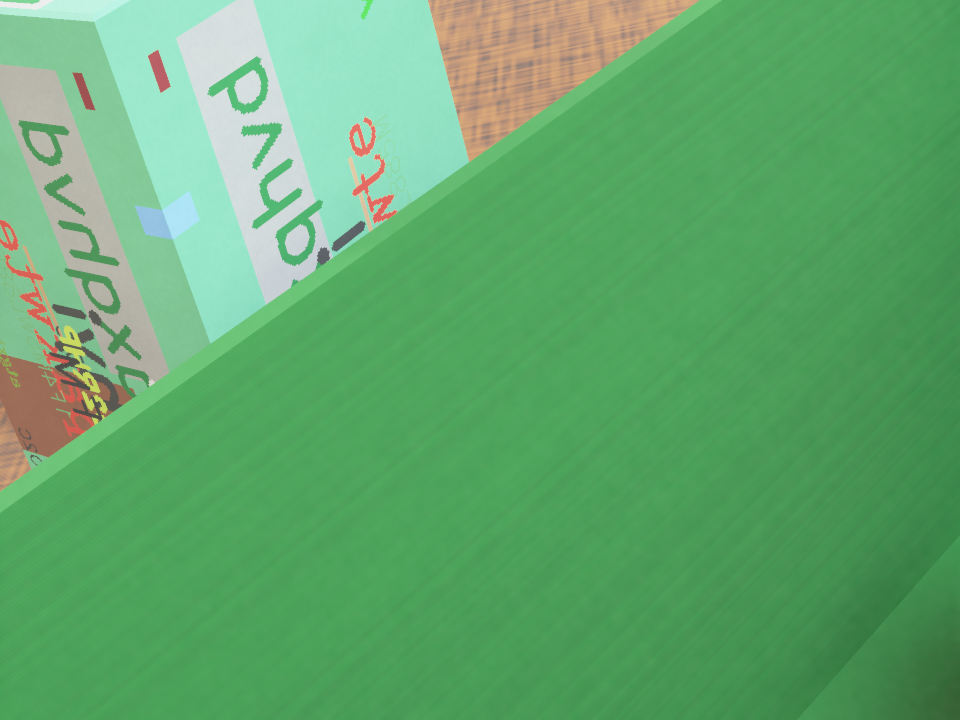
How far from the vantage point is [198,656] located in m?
0.270

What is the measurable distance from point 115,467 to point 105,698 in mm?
34

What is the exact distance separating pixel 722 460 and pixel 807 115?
0.070m

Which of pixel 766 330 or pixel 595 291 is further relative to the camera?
pixel 766 330

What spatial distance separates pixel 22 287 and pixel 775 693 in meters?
0.188

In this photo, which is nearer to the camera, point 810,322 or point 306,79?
point 306,79

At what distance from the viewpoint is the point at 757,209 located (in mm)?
352

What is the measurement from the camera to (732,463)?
1.197 ft

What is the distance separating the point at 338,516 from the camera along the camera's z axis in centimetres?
28.5

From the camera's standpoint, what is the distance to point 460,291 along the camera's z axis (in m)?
0.295

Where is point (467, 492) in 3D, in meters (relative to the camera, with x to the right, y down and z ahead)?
(-0.002, 0.022, 0.307)

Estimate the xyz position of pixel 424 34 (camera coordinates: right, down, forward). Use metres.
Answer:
(-0.010, -0.056, 0.314)

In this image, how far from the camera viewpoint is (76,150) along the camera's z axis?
10.98 inches

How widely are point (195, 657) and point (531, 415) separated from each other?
3.02 inches

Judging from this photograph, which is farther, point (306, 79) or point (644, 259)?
point (644, 259)

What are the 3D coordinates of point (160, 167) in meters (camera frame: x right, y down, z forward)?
(-0.048, -0.029, 0.272)

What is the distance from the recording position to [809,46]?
353 mm

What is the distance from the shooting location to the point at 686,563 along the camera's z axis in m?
0.360

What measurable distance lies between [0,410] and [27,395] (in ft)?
0.965

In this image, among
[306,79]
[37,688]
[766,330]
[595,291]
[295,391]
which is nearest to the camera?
[37,688]

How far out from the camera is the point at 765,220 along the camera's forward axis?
355 millimetres

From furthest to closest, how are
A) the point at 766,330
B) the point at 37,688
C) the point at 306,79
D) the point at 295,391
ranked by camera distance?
the point at 766,330 > the point at 306,79 > the point at 295,391 > the point at 37,688

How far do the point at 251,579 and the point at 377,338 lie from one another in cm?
4.2
